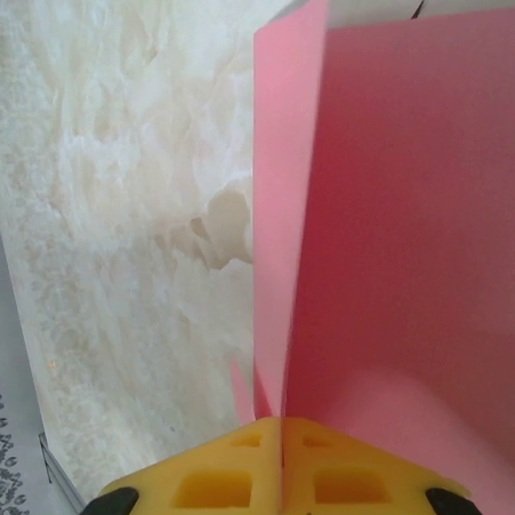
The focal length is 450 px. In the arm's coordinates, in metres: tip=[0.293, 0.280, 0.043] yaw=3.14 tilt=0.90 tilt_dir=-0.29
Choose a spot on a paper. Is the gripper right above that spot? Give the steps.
Paper: at (453, 243)
Going straight down, the gripper lands at: (380, 391)
Offset right in the picture ≈ 0.017 m
Offset up in the picture ≈ 0.040 m
Picture right, in the arm's axes = (cos(yaw), sin(yaw)) = (cos(3.14), sin(3.14)) = (-1.000, 0.002)
Picture up, in the arm's axes = (-sin(yaw), cos(yaw)) = (-0.002, -1.000)
Move = offset right × picture right + offset up × picture up = 0.017 × (-1.000, 0.002) + 0.040 × (-0.002, -1.000) = (-0.017, -0.040) m
Target = tip + move = (0.293, 0.280) + (-0.017, -0.040) = (0.276, 0.240) m
Length of the move = √((-0.017)² + (-0.040)²) = 0.043 m
Lined up (within 0.02 m)? 0.043 ≥ 0.02, so no
